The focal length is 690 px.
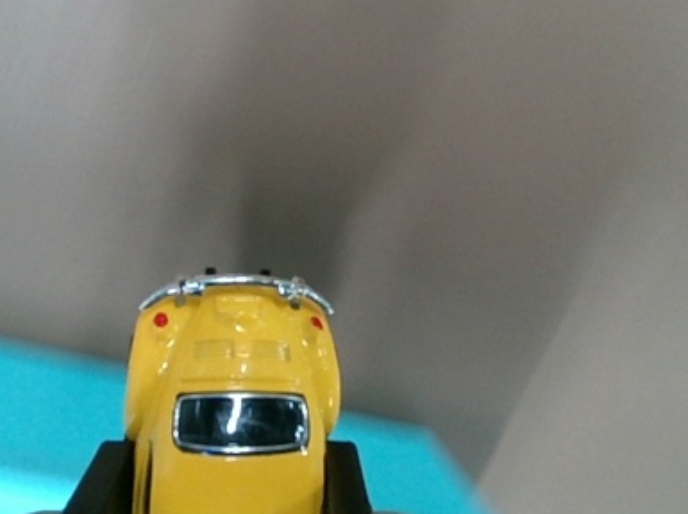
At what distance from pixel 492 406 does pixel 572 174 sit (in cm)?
13.7

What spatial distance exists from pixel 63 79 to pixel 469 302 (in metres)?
0.228

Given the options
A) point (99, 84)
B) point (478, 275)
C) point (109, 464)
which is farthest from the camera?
point (478, 275)

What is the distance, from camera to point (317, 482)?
0.139 m

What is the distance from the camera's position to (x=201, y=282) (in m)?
0.156

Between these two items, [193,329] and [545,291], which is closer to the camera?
[193,329]

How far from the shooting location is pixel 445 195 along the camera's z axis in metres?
0.344

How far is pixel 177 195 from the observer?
1.002 feet

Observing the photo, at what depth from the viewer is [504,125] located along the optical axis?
0.338 metres

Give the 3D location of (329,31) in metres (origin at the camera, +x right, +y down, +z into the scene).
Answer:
(-0.006, -0.098, 0.296)

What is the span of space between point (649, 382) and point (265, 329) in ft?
1.145

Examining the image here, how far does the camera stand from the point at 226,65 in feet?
0.948

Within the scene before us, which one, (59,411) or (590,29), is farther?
(590,29)

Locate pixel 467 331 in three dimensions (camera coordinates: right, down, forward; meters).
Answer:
(0.064, 0.039, 0.380)

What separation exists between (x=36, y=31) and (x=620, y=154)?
28.3 centimetres

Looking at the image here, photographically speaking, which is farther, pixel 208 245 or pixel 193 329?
pixel 208 245

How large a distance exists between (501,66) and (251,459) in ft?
0.807

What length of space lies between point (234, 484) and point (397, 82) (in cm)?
22.2

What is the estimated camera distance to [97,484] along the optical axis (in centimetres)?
13.7

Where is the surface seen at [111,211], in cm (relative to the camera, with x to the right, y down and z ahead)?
(-10.4, -2.0, 30.0)

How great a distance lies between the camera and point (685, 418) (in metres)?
0.451

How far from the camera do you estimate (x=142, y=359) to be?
0.494ft

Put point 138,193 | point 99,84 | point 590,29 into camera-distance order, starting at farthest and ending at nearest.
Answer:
point 590,29 → point 138,193 → point 99,84
